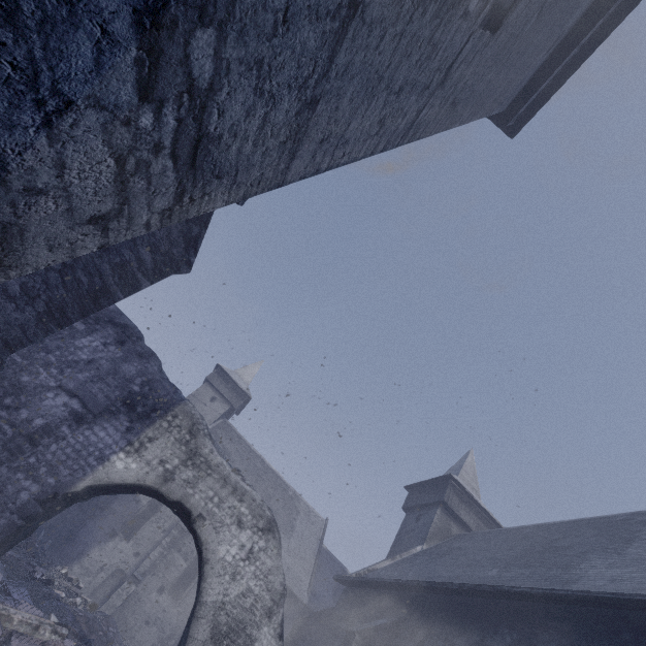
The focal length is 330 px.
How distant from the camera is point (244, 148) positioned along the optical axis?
6.53ft

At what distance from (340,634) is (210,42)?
17.8 m

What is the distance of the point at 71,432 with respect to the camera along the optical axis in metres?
5.64

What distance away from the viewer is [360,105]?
8.89 feet

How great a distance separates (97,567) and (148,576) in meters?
2.67

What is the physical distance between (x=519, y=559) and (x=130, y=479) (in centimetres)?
1233

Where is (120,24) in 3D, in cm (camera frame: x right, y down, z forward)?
(-67, -98, 107)

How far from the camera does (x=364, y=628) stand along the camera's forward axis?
10.7m

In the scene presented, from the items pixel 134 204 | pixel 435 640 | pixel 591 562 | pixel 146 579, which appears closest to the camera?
pixel 134 204

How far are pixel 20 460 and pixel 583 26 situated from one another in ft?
46.9

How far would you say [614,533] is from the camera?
10.8 metres

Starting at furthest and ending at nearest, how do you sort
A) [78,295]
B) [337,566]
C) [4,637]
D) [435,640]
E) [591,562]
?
1. [337,566]
2. [435,640]
3. [591,562]
4. [4,637]
5. [78,295]

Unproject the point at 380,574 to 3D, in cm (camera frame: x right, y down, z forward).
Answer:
(254, 1116, 1476)

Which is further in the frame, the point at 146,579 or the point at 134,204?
the point at 146,579

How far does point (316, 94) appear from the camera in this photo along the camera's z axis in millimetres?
2146

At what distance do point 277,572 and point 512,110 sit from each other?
39.8 feet

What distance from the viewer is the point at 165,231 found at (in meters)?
5.11

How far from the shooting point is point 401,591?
1218 cm

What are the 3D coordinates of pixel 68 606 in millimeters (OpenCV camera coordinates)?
(-7829, 8709, 10161)

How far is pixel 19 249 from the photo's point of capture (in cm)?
138

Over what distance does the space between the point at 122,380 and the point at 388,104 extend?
6493mm

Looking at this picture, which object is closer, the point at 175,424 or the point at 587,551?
the point at 175,424

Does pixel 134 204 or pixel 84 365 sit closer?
pixel 134 204
